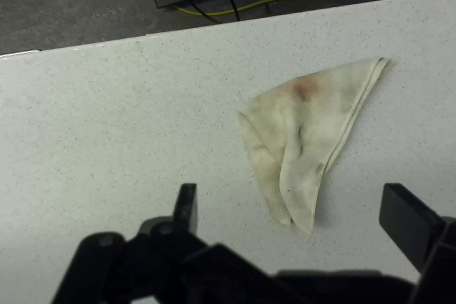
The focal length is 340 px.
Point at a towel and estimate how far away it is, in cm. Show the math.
Position in the image: (297, 118)
Edge pixels: (248, 103), (343, 145)
Span in the image = sqrt((343 - 248)**2 + (145 - 103)**2) = 104 px
Actual span ~ 14.5 cm
Distance from the camera = focal length * actual span / span in the image = 340 * 14.5 / 104 = 47.4 cm
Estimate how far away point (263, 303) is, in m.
0.075
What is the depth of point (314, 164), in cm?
48.5
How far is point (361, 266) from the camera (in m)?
0.525
